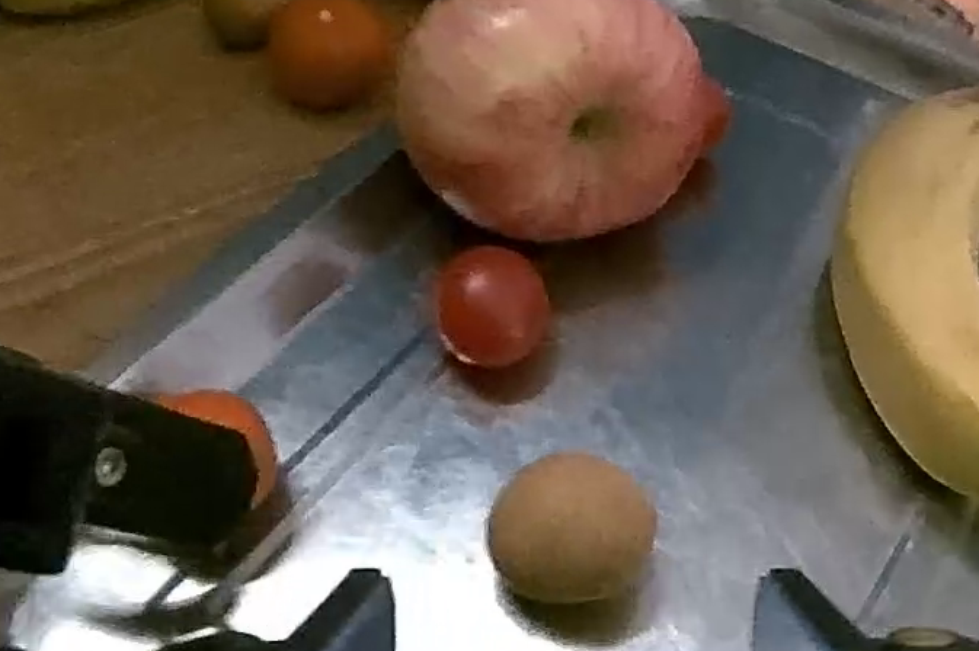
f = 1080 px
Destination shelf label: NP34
For my lab report, what is the width of the thing at (572, 528)?
Answer:
1.2 inches
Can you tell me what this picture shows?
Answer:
It shows various round fruits on a shiny metal surface and a wooden one, with parts of a black gripper at the edges.
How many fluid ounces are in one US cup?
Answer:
8 fluid ounces.
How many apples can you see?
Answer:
There is one apple.
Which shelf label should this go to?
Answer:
Shelf NP34.
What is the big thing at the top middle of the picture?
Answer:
It is a pinkish-red apple.
